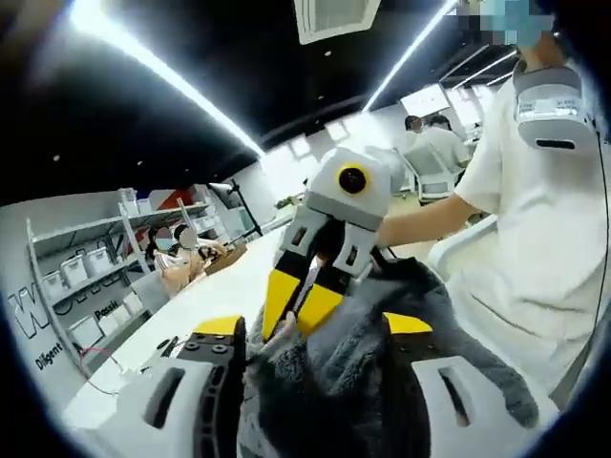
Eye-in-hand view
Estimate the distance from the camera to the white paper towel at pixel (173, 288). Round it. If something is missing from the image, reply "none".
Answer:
none
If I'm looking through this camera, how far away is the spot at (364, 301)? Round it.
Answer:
Its depth is about 0.29 metres.
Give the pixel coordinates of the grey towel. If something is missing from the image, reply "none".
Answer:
(347, 353)
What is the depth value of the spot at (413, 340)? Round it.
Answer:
Its depth is about 0.07 metres.
